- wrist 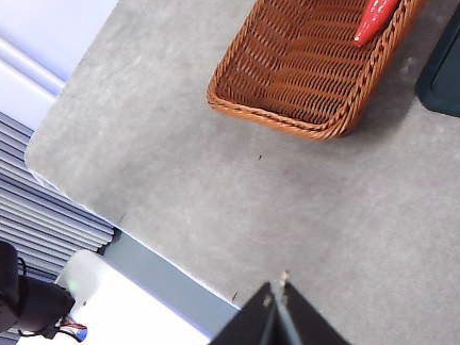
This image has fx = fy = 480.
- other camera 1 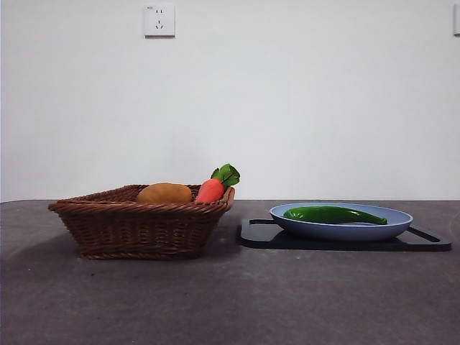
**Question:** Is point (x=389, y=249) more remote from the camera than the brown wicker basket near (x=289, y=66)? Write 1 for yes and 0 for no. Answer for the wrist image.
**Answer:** 0

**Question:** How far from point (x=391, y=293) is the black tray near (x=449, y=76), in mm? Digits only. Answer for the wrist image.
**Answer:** 209

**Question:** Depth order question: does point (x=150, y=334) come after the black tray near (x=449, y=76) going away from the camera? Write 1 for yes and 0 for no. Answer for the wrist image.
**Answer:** 1

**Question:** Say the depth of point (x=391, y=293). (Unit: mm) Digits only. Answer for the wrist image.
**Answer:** 384

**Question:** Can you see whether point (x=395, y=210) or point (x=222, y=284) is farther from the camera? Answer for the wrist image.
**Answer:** point (x=222, y=284)

